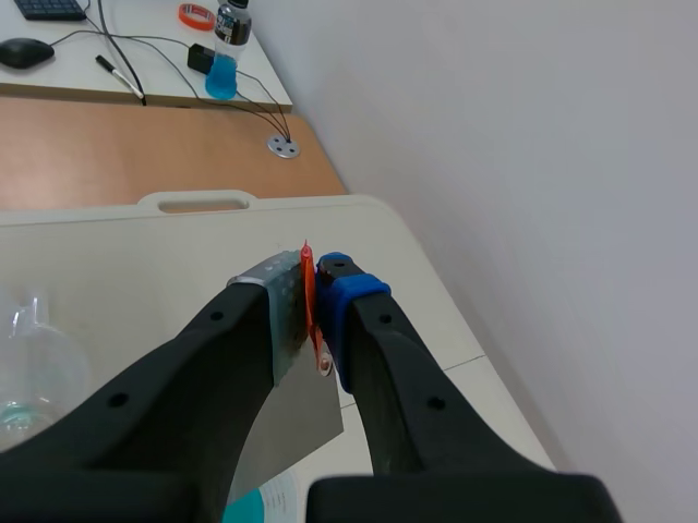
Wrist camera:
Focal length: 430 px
**Question:** Given a maximum jaw aperture of 100 millimeters, is the blue liquid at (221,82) narrow enough to be grasped between the jaws? Answer in JSON.
**Answer:** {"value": true}

**Question:** The blue liquid at (221,82) needs to end up where the bottle at (233,22) is; how far left/right, up/down and forward/back should it go by the camera's axes? I need it in millimetres. Positive means right and down and forward. Answer in JSON.
**Answer:** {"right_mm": 58, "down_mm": -72, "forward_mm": -111}

